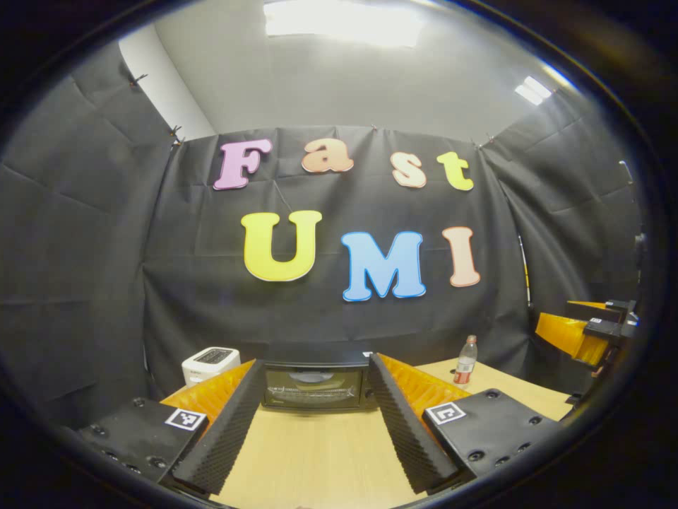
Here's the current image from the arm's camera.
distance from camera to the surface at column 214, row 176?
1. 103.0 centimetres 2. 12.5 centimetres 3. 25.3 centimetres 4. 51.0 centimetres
1
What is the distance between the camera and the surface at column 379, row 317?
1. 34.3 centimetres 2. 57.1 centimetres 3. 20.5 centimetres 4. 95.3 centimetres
4
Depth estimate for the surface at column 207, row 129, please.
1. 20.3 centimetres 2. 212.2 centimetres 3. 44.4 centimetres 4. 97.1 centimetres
2
